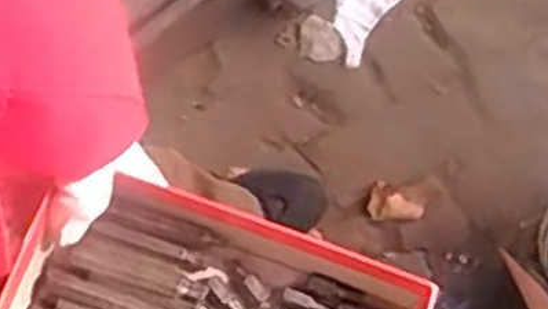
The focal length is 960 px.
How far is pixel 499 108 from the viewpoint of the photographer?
1.393 metres

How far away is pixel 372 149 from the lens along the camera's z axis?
138.7 cm

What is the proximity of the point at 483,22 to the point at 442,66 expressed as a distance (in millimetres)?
91

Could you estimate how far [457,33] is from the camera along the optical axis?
141.7cm

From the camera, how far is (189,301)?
1.621 ft

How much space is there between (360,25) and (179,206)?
3.114 ft

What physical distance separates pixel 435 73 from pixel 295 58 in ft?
0.659

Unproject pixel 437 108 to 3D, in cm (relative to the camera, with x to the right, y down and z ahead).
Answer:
(23.0, -6.4, 139.6)

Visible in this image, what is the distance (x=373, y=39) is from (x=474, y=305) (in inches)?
15.83

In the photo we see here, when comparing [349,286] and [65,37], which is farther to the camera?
[349,286]

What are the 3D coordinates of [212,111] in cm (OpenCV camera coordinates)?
(-9.0, -6.2, 139.5)

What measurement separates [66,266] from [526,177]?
0.969 meters

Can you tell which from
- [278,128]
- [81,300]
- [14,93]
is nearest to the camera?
[14,93]

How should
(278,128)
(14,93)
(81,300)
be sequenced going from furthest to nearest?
(278,128) → (81,300) → (14,93)

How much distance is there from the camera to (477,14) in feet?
4.672

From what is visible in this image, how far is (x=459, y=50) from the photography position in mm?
1414

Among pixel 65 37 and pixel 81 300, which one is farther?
pixel 81 300

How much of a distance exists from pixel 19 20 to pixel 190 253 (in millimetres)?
160

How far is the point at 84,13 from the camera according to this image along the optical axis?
449mm

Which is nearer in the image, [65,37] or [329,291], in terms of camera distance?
[65,37]

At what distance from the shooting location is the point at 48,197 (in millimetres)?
469

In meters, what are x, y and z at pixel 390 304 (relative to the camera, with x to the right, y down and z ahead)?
(0.062, 0.080, 0.513)

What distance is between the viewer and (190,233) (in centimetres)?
50.8
